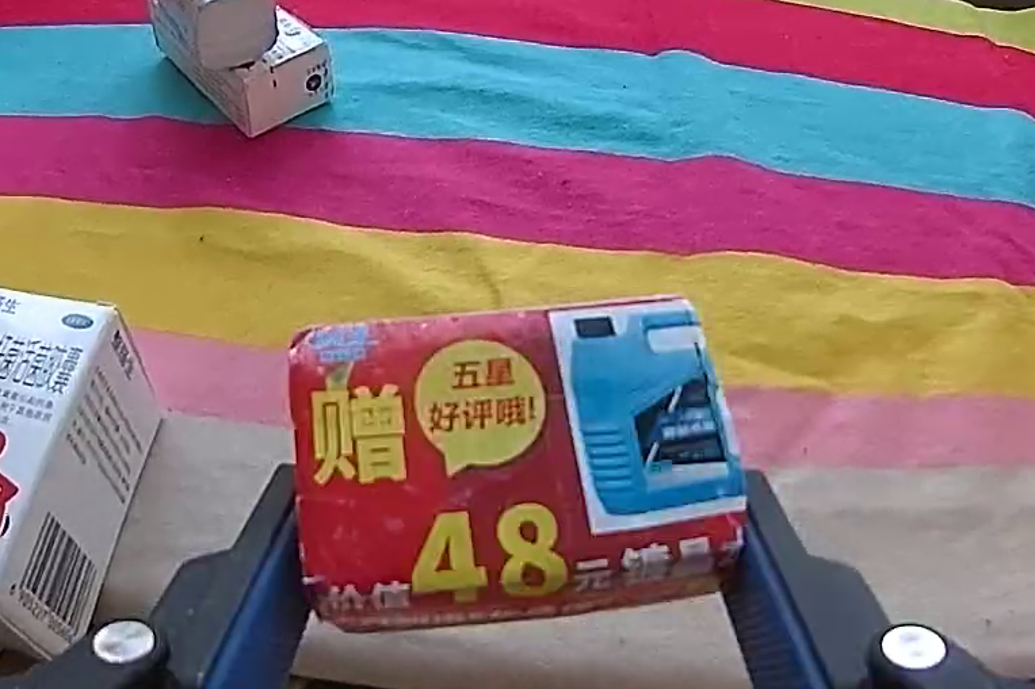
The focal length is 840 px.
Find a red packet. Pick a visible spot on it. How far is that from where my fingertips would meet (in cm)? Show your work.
Where the fingertips would meet: at (527, 497), depth: about 12.9 cm
Red packet: at (518, 466), depth: about 10.2 cm
Forward = object depth - fingertip depth = 10.2 - 12.9 = -2.7 cm
Right of the fingertips: about -0.1 cm
Down from the fingertips: about -1.2 cm
Total distance = sqrt(forward^2 + right^2 + down^2) = sqrt((-2.7)^2 + (-0.1)^2 + (-1.2)^2) = 3.0 cm
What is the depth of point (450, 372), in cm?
10.8
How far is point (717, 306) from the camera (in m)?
0.218
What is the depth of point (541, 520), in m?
0.098
